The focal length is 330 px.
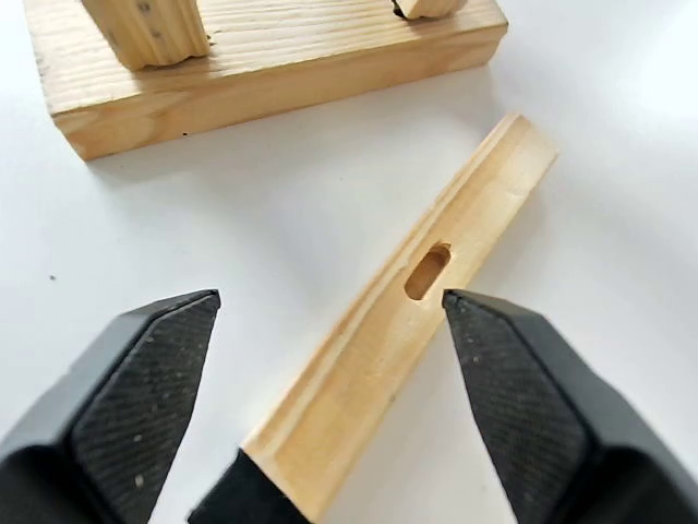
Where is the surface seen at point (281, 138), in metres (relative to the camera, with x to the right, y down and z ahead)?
(-0.030, -0.071, 0.166)

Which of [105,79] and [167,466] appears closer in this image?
[167,466]

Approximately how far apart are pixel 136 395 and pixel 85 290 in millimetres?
100

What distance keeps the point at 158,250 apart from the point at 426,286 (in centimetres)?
11.6

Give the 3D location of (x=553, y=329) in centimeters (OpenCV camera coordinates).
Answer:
(4.3, 1.0, 6.8)

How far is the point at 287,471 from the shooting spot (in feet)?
0.369

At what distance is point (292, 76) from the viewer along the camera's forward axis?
0.509 ft

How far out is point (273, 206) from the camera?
0.514ft

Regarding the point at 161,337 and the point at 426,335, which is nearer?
the point at 161,337

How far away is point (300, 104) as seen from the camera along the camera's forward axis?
170 millimetres

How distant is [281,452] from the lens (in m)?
0.114

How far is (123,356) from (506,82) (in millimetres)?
243

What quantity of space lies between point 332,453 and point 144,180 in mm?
140

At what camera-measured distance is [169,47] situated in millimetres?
130

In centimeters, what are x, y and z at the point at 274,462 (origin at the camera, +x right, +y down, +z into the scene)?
(-2.3, 6.2, 11.2)

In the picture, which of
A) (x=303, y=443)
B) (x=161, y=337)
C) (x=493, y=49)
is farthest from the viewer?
(x=493, y=49)

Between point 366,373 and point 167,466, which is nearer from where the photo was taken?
point 167,466

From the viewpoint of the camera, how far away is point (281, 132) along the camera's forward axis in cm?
16.7

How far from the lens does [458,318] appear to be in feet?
0.311

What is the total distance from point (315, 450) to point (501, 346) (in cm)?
7.6

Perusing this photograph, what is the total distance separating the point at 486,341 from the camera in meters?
0.078

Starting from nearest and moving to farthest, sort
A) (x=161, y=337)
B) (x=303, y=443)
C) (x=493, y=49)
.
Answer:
(x=161, y=337) < (x=303, y=443) < (x=493, y=49)

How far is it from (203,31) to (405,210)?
0.115 metres
